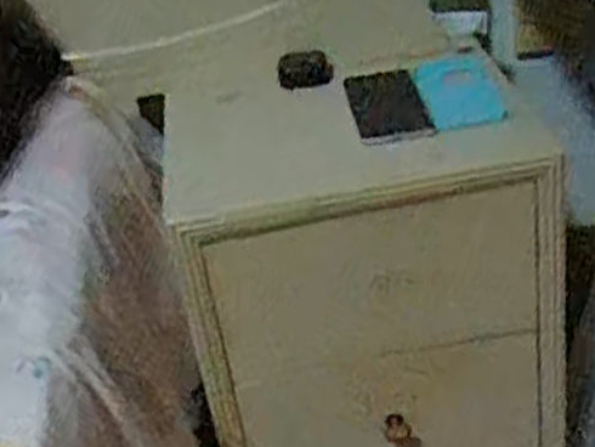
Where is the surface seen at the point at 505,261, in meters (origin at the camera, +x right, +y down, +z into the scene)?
(0.193, 0.036, 0.894)

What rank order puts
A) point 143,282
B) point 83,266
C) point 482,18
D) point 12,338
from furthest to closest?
point 482,18 > point 143,282 > point 83,266 > point 12,338

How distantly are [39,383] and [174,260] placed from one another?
0.233 meters

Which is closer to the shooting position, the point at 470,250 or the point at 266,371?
the point at 470,250

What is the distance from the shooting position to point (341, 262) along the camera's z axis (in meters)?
0.901

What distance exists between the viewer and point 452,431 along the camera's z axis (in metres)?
1.014

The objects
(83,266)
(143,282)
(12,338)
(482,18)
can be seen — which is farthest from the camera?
(482,18)

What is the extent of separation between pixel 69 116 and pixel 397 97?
0.328 metres

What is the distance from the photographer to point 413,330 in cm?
95.7

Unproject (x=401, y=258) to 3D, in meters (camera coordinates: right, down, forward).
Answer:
(0.096, 0.032, 0.895)

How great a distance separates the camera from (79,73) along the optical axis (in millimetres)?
1060

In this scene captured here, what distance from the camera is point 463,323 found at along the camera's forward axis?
94.5 cm

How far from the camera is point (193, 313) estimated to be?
92.9 cm

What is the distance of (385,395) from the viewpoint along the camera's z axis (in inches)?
39.63

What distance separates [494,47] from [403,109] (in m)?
0.198

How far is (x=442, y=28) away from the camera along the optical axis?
1.050 m

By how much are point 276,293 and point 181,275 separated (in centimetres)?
9.1

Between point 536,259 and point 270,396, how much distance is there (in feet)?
1.004

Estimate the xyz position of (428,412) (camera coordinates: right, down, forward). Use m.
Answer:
(0.136, 0.197, 1.004)

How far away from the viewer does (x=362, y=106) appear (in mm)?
997

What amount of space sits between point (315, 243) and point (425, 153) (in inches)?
5.69

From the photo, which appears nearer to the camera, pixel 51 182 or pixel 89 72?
pixel 51 182
